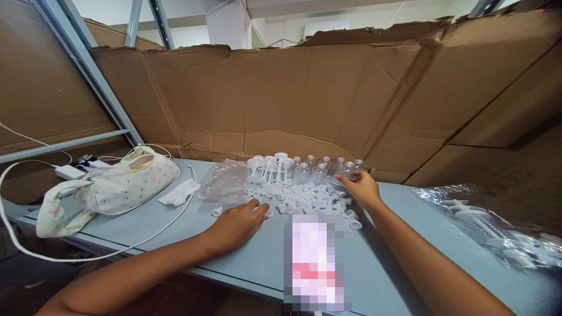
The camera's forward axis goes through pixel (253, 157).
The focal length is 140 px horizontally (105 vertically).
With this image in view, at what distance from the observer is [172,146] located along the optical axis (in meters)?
0.62

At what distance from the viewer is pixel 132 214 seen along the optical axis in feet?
1.13

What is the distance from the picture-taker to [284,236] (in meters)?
0.32

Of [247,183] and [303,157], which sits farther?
[303,157]

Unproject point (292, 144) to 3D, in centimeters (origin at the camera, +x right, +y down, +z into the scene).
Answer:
(13.8, -6.3, 48.8)

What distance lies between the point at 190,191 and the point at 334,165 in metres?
0.47

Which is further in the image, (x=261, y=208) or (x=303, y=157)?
(x=303, y=157)

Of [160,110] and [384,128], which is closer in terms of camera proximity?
[384,128]

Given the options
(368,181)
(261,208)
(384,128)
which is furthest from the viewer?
(384,128)

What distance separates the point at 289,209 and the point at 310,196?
3.26 inches

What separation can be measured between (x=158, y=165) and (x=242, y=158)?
0.929 ft

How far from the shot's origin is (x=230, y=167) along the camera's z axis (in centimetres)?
51.1

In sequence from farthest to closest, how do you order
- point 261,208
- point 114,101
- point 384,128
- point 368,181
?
point 114,101
point 384,128
point 368,181
point 261,208

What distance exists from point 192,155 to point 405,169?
30.70 inches

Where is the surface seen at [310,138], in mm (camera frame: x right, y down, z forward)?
(192, -85, 464)

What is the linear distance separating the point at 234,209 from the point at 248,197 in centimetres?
12.2

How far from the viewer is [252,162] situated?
50.1 centimetres

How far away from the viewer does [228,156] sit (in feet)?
1.87

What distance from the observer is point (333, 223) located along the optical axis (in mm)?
310

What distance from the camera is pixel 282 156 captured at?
1.586 ft

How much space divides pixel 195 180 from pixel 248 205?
0.24 meters

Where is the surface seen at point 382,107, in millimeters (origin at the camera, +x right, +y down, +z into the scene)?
(332, -174, 356)

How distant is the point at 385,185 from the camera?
1.581 ft
